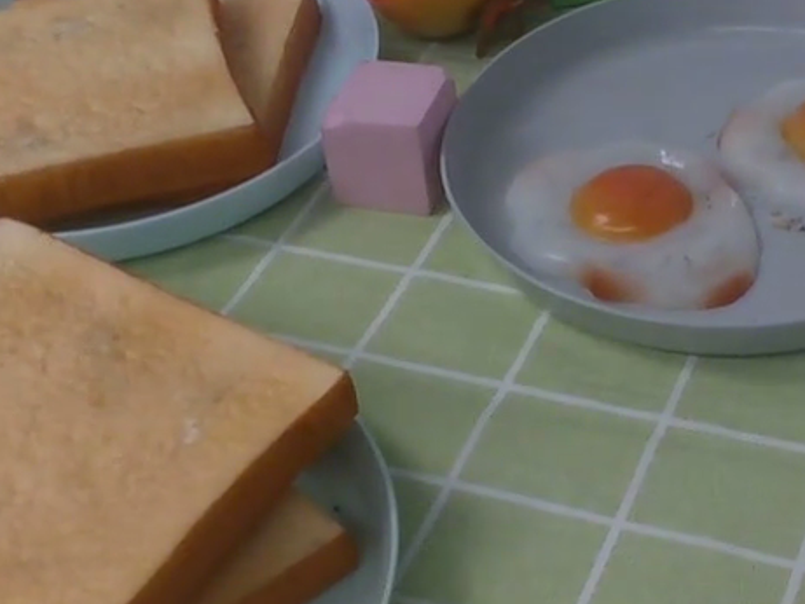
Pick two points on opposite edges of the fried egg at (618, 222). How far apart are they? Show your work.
Physical size ≈ 7.9 cm
Opposite edges: (504, 212), (756, 235)
Size in pixels = sqrt((756 - 504)^2 + (235 - 212)^2) = 253 px
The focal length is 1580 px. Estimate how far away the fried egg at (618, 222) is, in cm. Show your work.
Depth = focal length * physical size / size in pixels = 1580 * 7.9 / 253 = 49.3 cm
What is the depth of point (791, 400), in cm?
43.8
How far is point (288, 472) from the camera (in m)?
0.385
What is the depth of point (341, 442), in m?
0.418
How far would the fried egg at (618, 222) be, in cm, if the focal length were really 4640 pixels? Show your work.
Depth = focal length * physical size / size in pixels = 4640 * 7.9 / 253 = 144.9 cm
